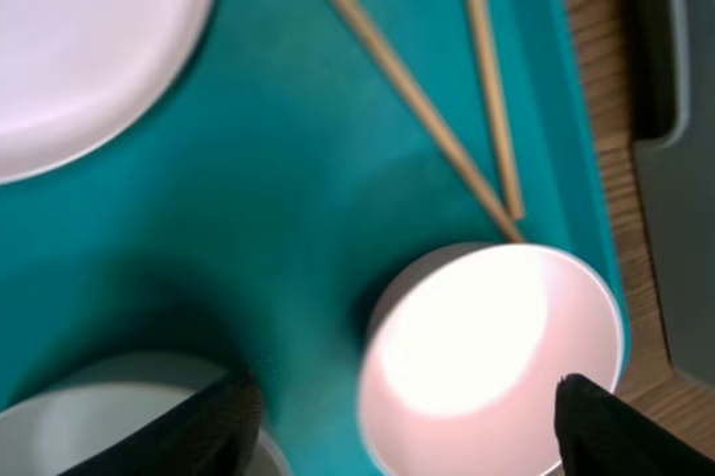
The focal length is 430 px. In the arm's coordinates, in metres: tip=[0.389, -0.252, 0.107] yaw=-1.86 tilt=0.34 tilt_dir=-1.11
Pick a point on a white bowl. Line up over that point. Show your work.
White bowl: at (495, 319)
Spot straight below the gripper: (349, 259)
Error right in the image ≈ 0.074 m
Error up in the image ≈ -0.035 m
Image right, in the arm's axes = (cos(yaw), sin(yaw)) = (cos(-1.86), sin(-1.86)) = (-0.285, -0.958)
Image up, in the arm's axes = (-sin(yaw), cos(yaw)) = (0.958, -0.285)
Move = error right × image right + error up × image up = 0.074 × (-0.285, -0.958) + (-0.035) × (0.958, -0.285) = (-0.055, -0.061) m
Goal = tip + move = (0.389, -0.252) + (-0.055, -0.061) = (0.334, -0.313) m
Distance to move = √((-0.055)² + (-0.061)²) = 0.082 m
Lined up already (within 0.02 m)? 0.082 ≥ 0.02, so no
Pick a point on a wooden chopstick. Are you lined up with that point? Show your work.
Wooden chopstick: at (363, 24)
Spot straight below the gripper: (349, 259)
Error right in the image ≈ 0.007 m
Error up in the image ≈ 0.099 m
Image right, in the arm's axes = (cos(yaw), sin(yaw)) = (cos(-1.86), sin(-1.86)) = (-0.285, -0.958)
Image up, in the arm's axes = (-sin(yaw), cos(yaw)) = (0.958, -0.285)
Move = error right × image right + error up × image up = 0.007 × (-0.285, -0.958) + 0.099 × (0.958, -0.285) = (0.093, -0.035) m
Goal = tip + move = (0.389, -0.252) + (0.093, -0.035) = (0.482, -0.287) m
Distance to move = √(0.093² + (-0.035)²) = 0.099 m
Lined up (within 0.02 m)? 0.099 ≥ 0.02, so no
